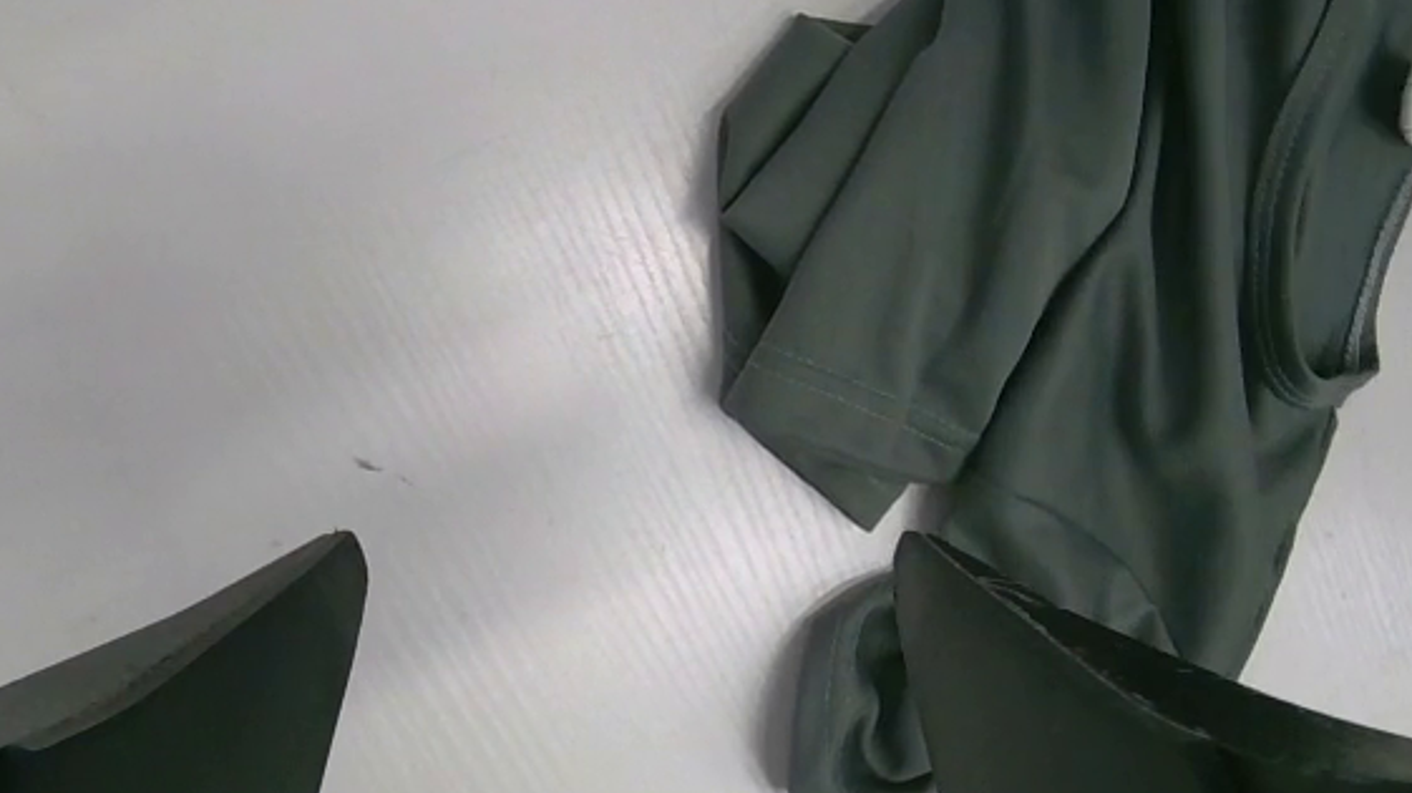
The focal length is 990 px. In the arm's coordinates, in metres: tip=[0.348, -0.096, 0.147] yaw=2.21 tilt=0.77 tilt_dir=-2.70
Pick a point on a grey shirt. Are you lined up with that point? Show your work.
Grey shirt: pixel (1083, 202)
Where the gripper would land, going straight down: (544, 442)
Gap right in the image: about 0.141 m
Gap up in the image: about 0.065 m
Image right, in the arm's axes = (cos(yaw), sin(yaw)) = (cos(2.21), sin(2.21)) = (-0.597, 0.803)
Image up, in the arm's axes = (-sin(yaw), cos(yaw)) = (-0.803, -0.597)
Move = gap right * image right + gap up * image up = 0.141 * (-0.597, 0.803) + 0.065 * (-0.803, -0.597) = (-0.136, 0.074) m
New position = tip + move = (0.348, -0.096) + (-0.136, 0.074) = (0.212, -0.022) m
Length of the move = sqrt((-0.136)^2 + 0.074^2) = 0.155 m
Lined up (within 0.02 m)? 0.155 >= 0.02, so no
